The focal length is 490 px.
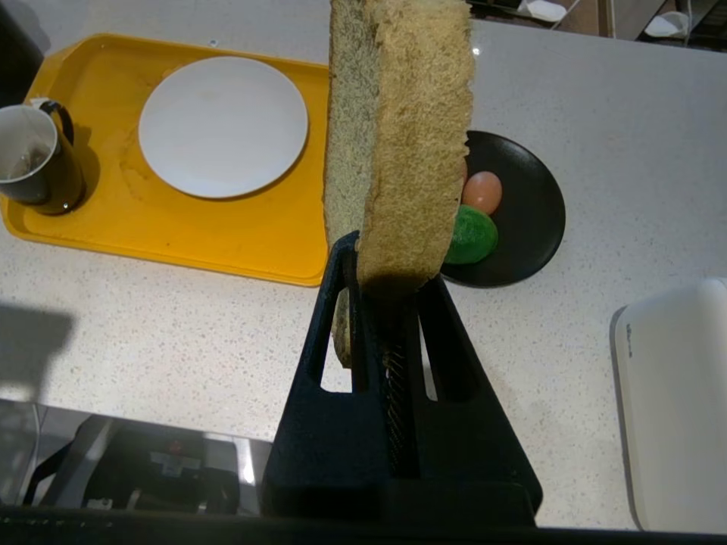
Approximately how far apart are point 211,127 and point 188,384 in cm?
31.5

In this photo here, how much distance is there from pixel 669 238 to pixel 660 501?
316mm

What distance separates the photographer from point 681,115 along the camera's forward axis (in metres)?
0.68

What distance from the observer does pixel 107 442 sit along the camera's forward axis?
1037mm

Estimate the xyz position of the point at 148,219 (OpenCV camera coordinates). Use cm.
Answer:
(-25.5, -6.3, 55.7)

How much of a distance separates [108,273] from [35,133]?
0.573ft

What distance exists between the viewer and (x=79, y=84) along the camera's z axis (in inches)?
24.00

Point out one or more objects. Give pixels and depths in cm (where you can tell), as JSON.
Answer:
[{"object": "brown crust", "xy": [400, 137]}, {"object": "white toaster", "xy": [716, 400], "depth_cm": 40.2}]

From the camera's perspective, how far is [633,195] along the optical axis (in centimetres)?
63.0

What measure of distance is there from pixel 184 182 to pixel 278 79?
18.3 centimetres

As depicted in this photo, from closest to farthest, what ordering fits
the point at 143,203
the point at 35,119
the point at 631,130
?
the point at 35,119 < the point at 143,203 < the point at 631,130

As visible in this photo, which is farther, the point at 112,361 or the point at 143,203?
the point at 143,203

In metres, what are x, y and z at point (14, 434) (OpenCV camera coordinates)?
(-0.933, 0.434, 1.222)

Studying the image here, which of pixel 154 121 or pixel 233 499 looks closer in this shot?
pixel 154 121

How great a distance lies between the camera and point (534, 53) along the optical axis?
69.1 centimetres

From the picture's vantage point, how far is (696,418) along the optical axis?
420 mm

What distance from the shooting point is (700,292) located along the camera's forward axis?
427mm

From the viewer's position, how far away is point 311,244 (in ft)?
1.86
